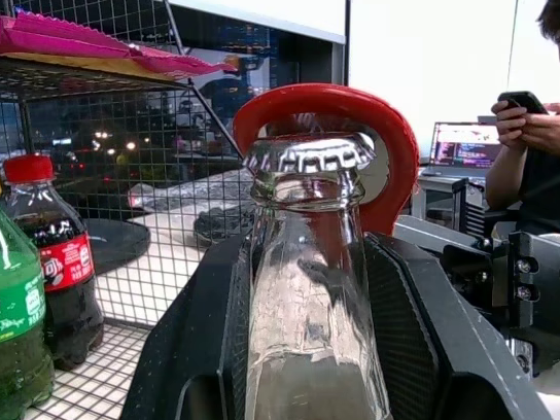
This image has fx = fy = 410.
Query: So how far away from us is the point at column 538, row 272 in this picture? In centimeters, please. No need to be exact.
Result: around 15 centimeters
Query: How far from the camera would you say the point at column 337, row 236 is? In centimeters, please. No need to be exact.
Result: around 9 centimeters
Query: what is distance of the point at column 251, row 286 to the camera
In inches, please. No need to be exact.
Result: around 4 inches
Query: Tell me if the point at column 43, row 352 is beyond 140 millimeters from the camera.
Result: yes
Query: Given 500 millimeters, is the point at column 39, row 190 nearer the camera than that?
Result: yes
